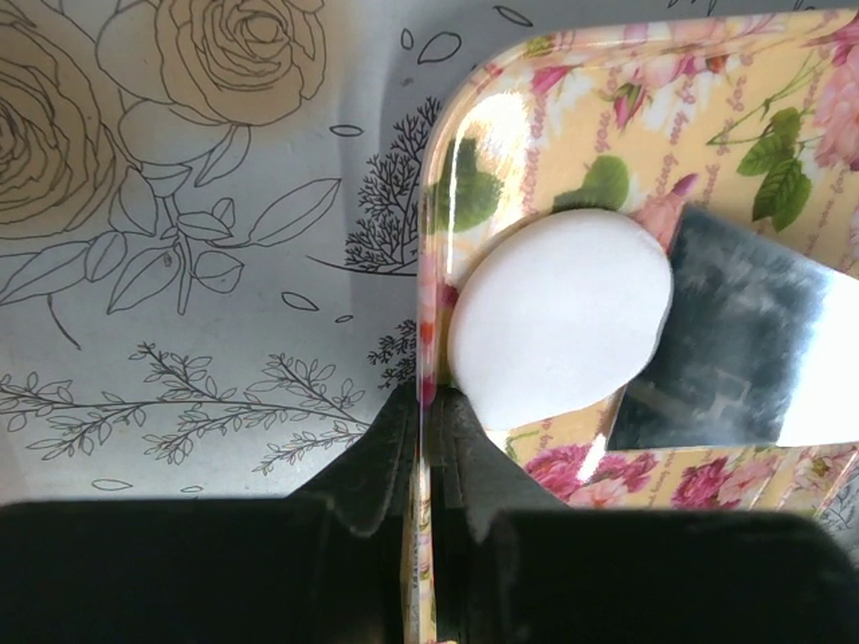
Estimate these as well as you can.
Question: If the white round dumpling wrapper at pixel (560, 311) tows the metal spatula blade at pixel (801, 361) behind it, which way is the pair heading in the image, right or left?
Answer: Left.

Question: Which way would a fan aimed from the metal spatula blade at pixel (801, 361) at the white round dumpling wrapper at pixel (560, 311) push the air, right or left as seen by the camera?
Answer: Left.

